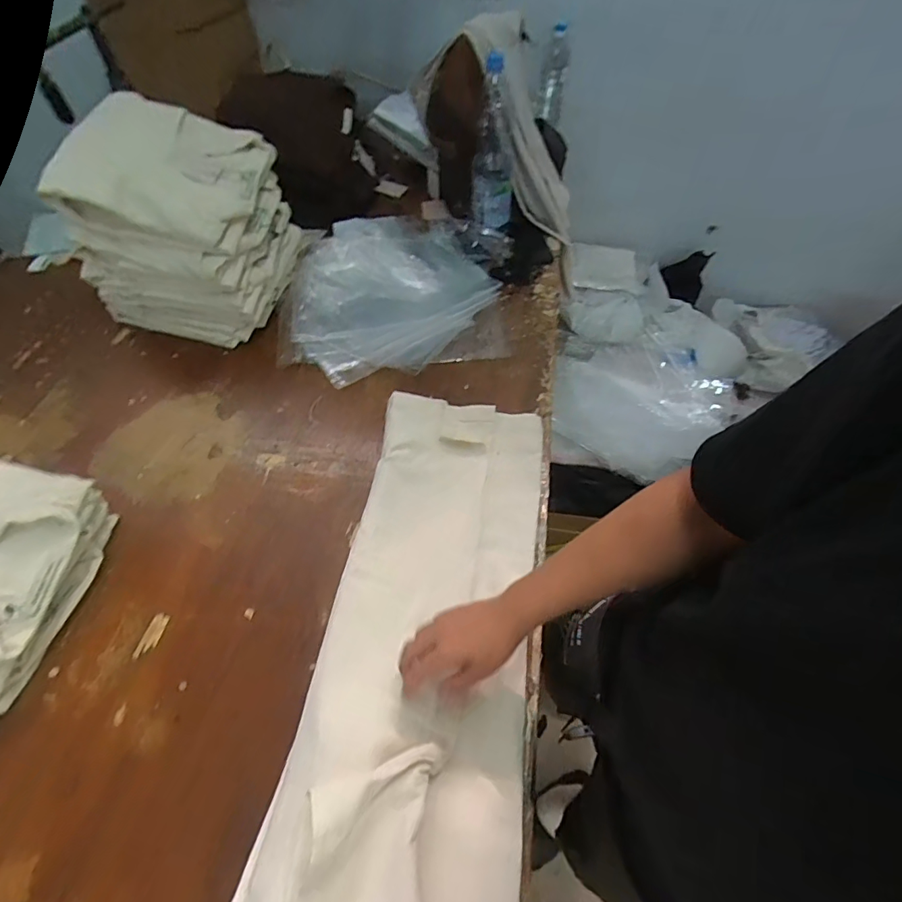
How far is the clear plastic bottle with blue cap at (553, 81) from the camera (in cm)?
127.2
